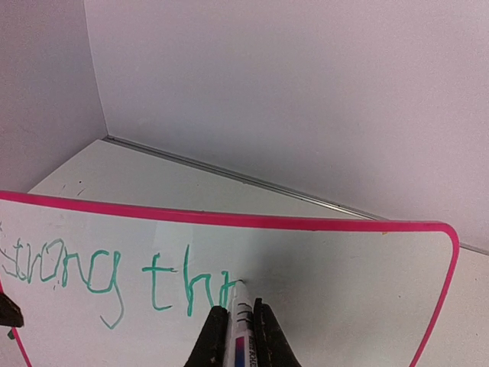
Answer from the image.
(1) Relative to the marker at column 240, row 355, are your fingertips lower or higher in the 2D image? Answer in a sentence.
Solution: The fingertips are higher in the 2D image.
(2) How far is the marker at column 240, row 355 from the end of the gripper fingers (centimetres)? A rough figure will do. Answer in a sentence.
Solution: Distance from the claw tips to the marker at column 240, row 355 is estimated at 3 centimetres.
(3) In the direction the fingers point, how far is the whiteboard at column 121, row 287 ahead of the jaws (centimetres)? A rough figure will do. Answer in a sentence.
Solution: In the gripper's forward direction, the gap from the tips to the whiteboard at column 121, row 287 measures 3 centimetres.
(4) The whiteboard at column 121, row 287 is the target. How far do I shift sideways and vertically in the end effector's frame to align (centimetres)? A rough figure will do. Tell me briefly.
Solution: Move 7 centimetres to the left and 3 centimetres down.
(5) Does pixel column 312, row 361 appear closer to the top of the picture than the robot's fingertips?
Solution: No.
